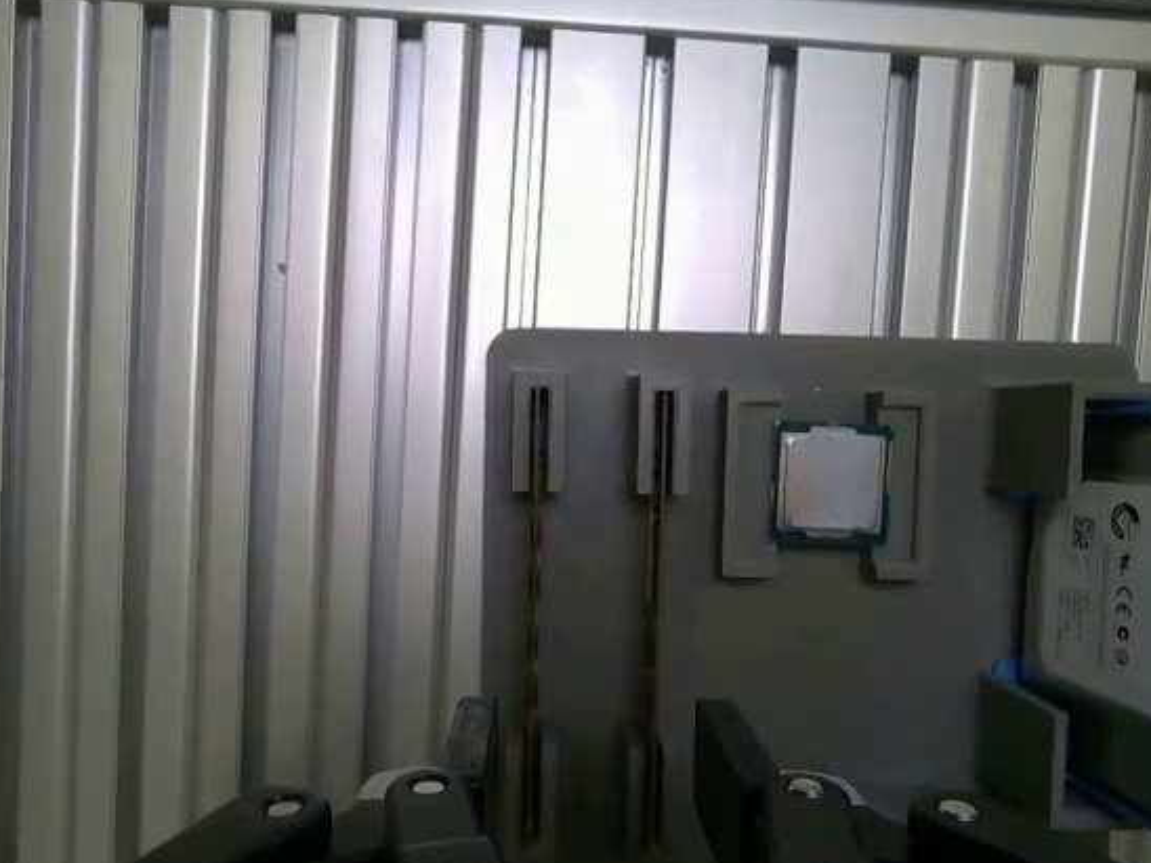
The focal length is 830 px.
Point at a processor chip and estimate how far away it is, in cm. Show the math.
Position in the image: (828, 490)
Endpoints: (830, 544), (833, 424)
Size in the image = sqrt((833 - 830)**2 + (544 - 424)**2) = 120 px
Real size ~ 3.6 cm
Depth = focal length * real size / size in the image = 830 * 3.6 / 120 = 24.9 cm
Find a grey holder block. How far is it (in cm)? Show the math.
Position in the image: (755, 410)
Endpoints: (751, 387), (751, 578)
Size in the image = 578 - 387 = 191 px
Real size ~ 5.7 cm
Depth = focal length * real size / size in the image = 830 * 5.7 / 191 = 24.8 cm
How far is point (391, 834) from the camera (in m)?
0.10
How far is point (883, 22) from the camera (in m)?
0.26
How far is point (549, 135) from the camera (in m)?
0.26
